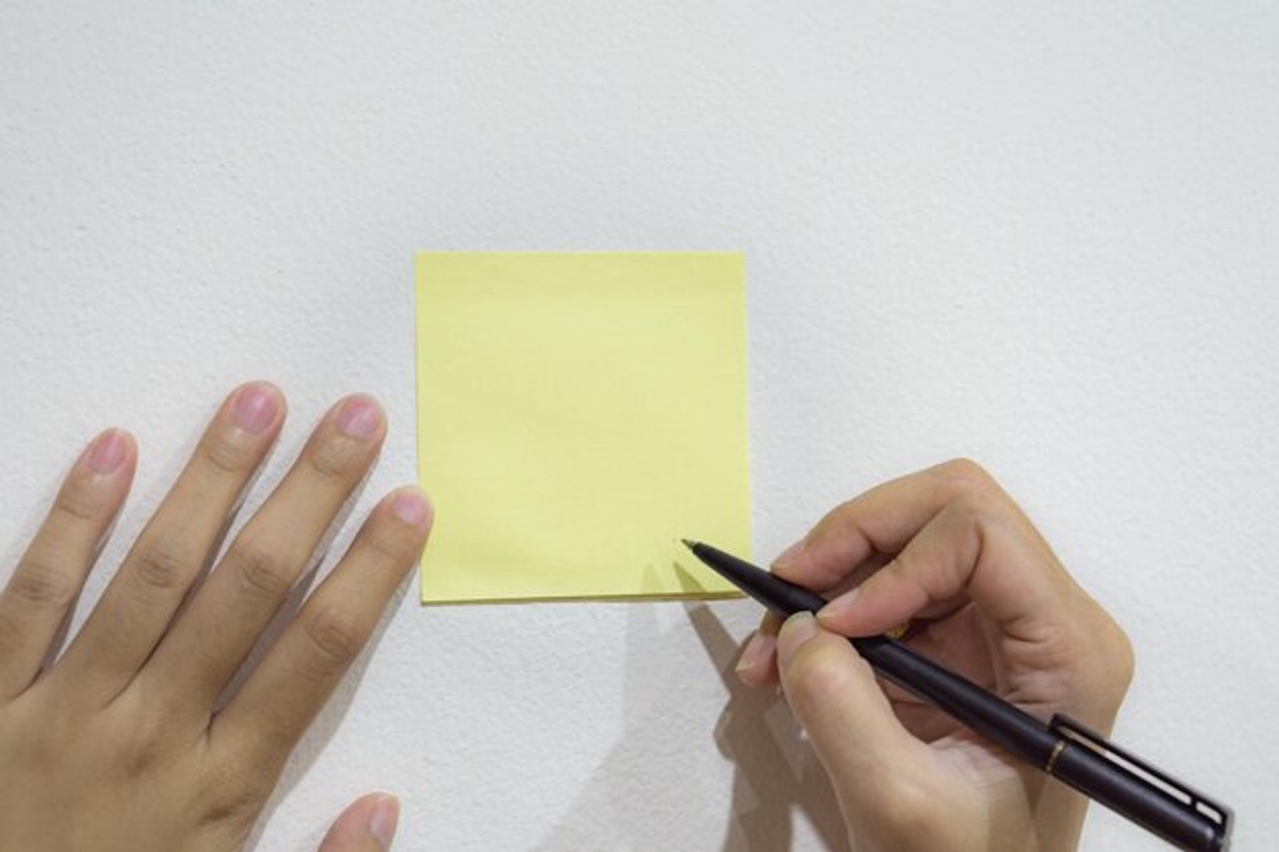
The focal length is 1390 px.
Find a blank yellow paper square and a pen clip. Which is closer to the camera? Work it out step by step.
Blank yellow paper square: pixel (581, 421), depth ≈ 31.6 cm
Pen clip: pixel (1143, 771), depth ≈ 28.1 cm
Compare the depths: 28.1 < 31.6
Answer: pen clip
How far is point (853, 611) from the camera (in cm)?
29.5
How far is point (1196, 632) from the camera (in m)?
0.330
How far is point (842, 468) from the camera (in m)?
0.323
